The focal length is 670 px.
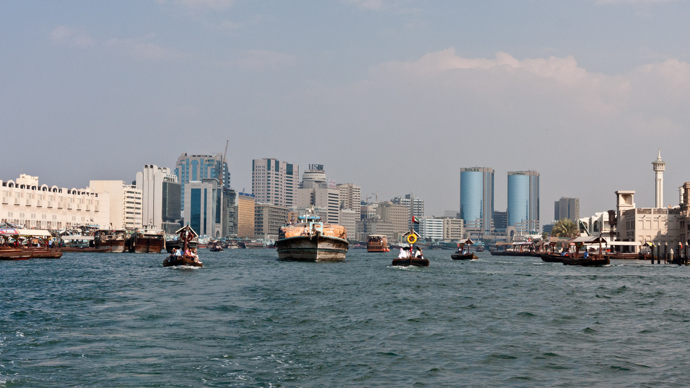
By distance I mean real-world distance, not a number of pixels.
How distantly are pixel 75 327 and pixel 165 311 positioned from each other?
17.0ft

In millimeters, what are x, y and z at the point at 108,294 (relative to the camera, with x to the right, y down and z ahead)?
(-14253, 6022, 40088)

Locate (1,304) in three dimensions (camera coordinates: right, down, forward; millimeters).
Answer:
(-17807, 5727, 34470)

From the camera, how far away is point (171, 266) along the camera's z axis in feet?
221

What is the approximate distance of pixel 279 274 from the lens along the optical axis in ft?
199

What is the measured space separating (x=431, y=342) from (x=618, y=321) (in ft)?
38.2

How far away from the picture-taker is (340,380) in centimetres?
1868

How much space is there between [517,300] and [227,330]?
20428 mm

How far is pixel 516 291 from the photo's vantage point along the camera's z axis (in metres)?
46.8

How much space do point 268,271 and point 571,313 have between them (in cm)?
3943

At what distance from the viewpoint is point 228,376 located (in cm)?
1881

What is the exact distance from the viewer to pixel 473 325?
95.7 ft

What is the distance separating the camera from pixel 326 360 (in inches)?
840

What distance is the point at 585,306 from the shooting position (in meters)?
37.1

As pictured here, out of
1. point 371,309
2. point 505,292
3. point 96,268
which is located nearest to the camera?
point 371,309

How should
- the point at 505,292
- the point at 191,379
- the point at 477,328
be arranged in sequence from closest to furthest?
1. the point at 191,379
2. the point at 477,328
3. the point at 505,292

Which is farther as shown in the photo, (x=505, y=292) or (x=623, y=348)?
(x=505, y=292)

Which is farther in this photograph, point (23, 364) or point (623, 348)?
point (623, 348)

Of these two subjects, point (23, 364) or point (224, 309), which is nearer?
point (23, 364)

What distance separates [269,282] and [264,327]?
77.5 feet

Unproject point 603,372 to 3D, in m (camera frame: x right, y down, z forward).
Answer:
(7.68, 5.32, 19.90)

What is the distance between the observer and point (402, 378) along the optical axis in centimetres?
1892

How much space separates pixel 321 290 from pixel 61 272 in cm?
3102
